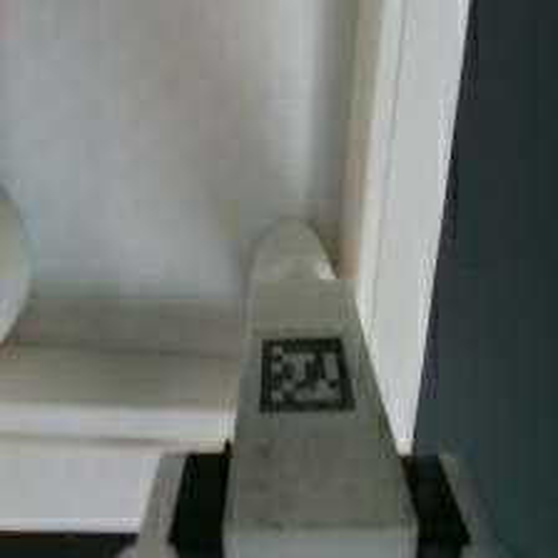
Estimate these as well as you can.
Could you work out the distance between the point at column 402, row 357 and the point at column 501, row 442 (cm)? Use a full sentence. The estimated distance from the point at column 501, row 442 to the point at column 402, row 357 is 7.9 centimeters.
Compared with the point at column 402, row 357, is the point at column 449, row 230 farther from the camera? yes
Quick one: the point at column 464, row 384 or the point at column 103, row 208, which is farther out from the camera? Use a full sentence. Of the two, the point at column 103, row 208 and the point at column 464, row 384, the farther is the point at column 464, row 384.
